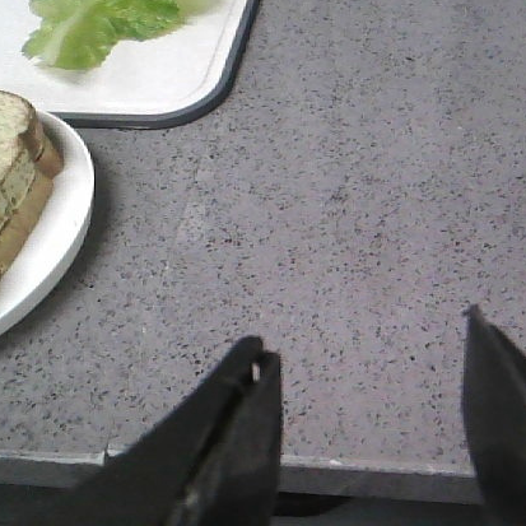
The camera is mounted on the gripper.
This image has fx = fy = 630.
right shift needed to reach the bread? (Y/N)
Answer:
N.
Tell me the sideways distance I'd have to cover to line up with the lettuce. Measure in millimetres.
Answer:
Left 173mm.
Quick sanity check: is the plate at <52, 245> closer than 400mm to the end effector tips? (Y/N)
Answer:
Y.
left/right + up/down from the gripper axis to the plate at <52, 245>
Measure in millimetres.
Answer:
Left 159mm; down 61mm.
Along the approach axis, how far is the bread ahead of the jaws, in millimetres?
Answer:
205mm.
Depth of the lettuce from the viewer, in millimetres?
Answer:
447mm.
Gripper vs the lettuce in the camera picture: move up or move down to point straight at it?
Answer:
Up.
